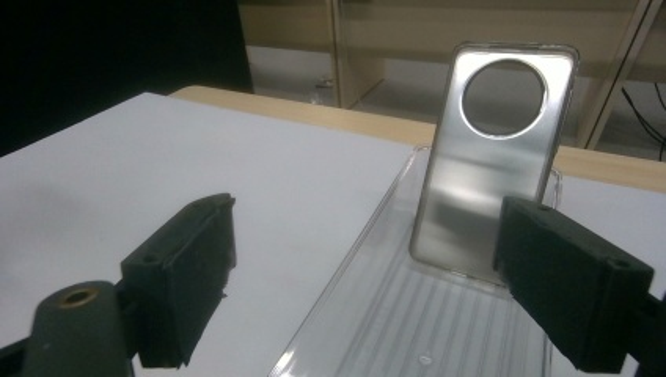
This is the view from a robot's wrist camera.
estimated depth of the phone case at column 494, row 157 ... 0.24 m
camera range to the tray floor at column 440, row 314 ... 0.23 m
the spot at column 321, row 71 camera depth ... 2.44 m
